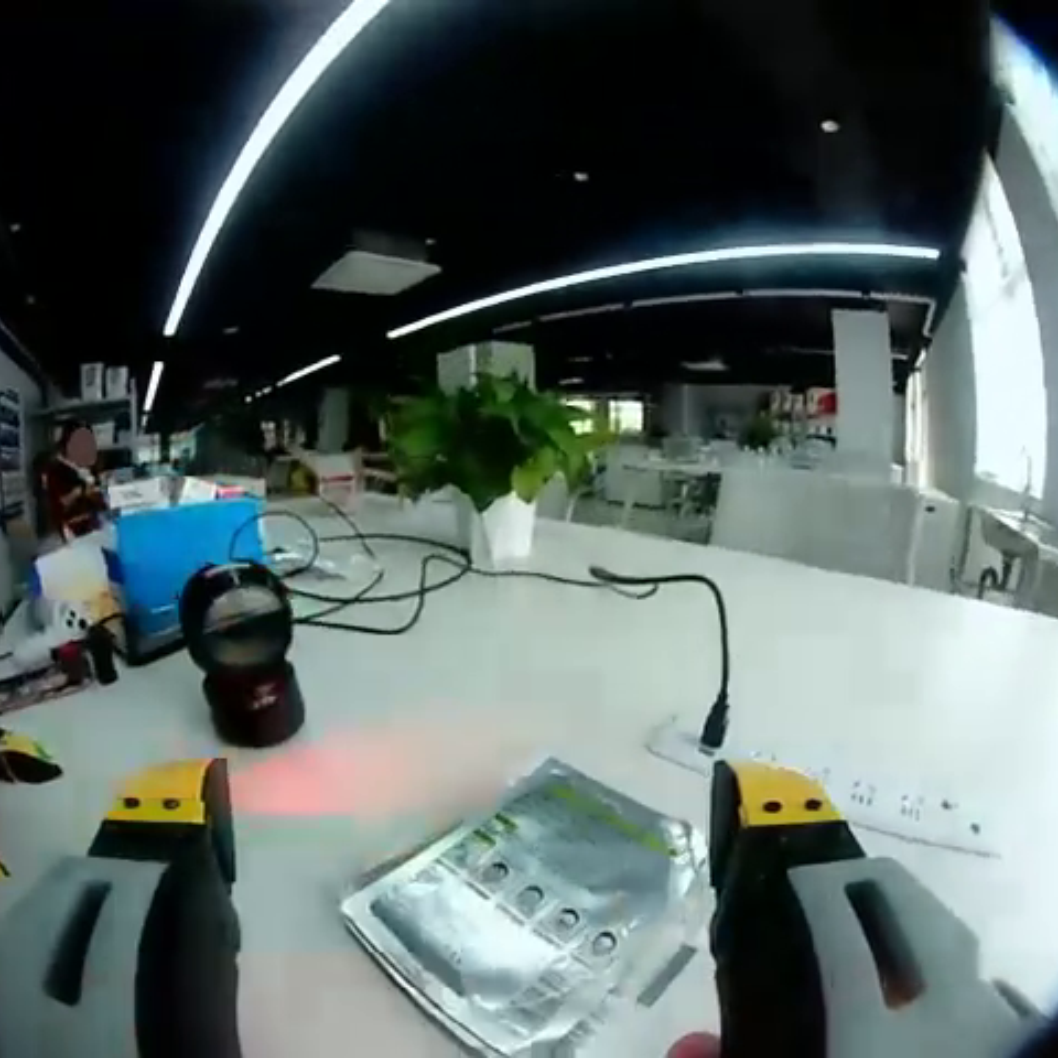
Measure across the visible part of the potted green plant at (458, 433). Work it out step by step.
Actual size ~ 24.7 cm
Edges: (411, 399), (537, 492)
Size in pixels = sqrt((537 - 411)**2 + (492 - 399)**2) = 157 px
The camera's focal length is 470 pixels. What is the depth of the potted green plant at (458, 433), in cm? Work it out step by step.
Depth = focal length * actual size / size in pixels = 470 * 24.7 / 157 = 73.9 cm
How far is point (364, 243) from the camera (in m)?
3.095
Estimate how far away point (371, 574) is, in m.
0.729
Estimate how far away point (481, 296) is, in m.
4.272
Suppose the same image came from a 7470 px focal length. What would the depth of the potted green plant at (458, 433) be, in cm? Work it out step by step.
Depth = focal length * actual size / size in pixels = 7470 * 24.7 / 157 = 1175.2 cm
